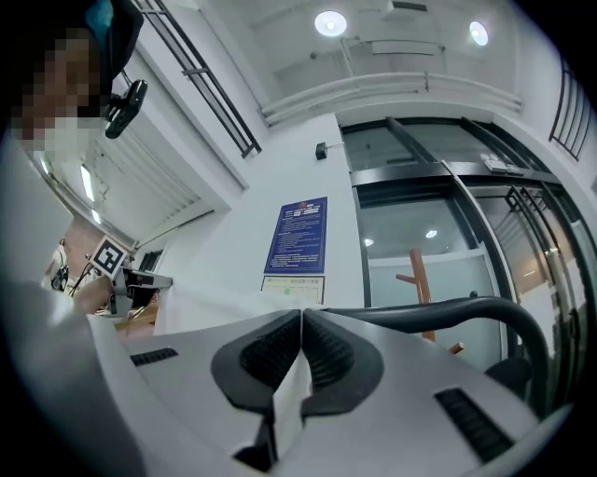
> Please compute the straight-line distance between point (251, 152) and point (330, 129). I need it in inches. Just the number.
48.2
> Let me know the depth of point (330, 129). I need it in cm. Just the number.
146.7
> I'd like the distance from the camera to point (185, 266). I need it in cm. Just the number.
104.8
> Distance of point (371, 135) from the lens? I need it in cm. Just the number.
200.4
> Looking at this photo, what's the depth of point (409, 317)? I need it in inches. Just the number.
3.9
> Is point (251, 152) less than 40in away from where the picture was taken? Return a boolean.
False
